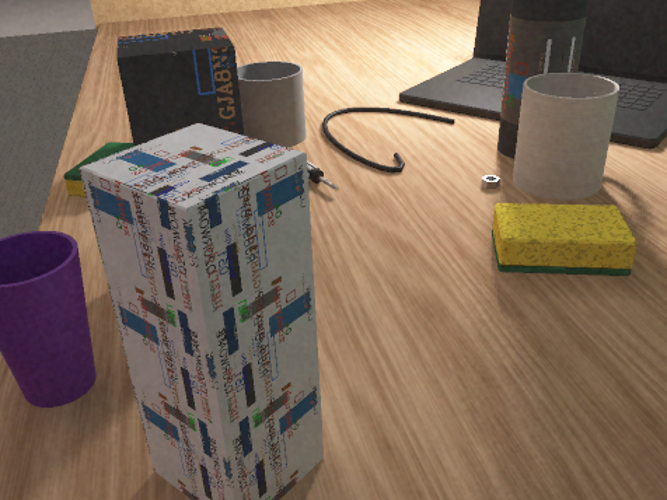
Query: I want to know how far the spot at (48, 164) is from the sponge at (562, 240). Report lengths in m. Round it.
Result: 2.26
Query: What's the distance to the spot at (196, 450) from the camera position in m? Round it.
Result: 0.32
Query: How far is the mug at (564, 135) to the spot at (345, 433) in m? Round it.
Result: 0.38
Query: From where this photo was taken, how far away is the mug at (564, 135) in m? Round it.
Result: 0.63
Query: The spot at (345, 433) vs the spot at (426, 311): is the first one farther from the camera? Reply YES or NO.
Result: NO.
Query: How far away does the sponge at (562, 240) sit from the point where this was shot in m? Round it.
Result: 0.53
